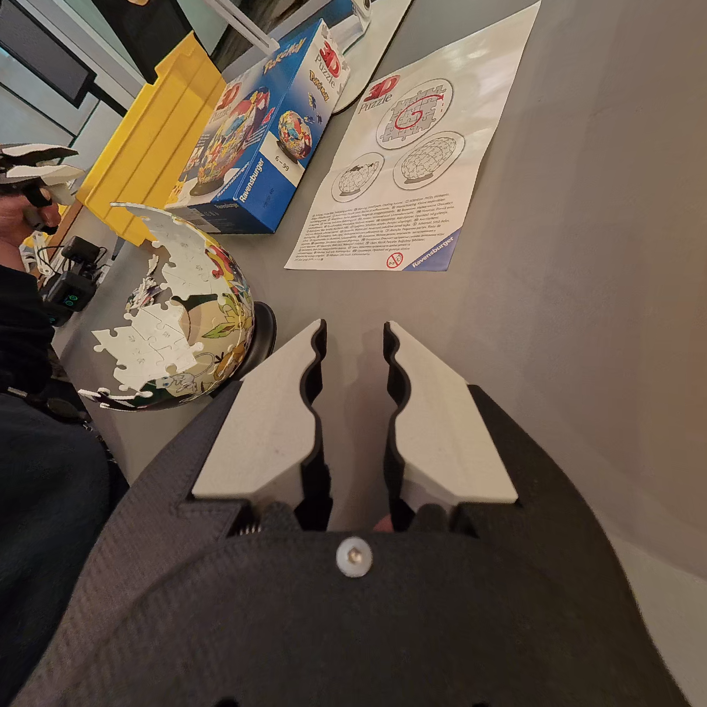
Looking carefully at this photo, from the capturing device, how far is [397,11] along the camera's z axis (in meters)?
0.308

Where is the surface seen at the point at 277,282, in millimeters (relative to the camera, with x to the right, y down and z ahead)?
(-67, -63, 263)

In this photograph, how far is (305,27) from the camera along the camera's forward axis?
47.5 cm

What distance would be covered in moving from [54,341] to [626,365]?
1057mm

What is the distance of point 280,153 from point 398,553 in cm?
32.5

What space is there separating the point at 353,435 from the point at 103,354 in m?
0.486

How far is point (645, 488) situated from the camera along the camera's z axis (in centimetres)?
9.8

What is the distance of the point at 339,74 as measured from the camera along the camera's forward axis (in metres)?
0.301

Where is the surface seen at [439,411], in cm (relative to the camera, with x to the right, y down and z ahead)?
(2.5, 1.6, 8.4)

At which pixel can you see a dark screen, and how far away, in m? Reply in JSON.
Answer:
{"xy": [42, 57], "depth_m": 1.239}

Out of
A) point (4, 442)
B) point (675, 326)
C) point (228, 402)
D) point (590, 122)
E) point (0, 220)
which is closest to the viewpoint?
point (228, 402)

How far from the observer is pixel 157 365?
24.8 cm

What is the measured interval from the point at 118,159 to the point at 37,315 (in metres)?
0.338

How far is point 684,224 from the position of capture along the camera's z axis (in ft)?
0.382

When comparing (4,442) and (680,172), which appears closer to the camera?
(680,172)

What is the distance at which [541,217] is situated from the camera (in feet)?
0.493

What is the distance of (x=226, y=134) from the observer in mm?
328

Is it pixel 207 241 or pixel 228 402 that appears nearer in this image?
pixel 228 402
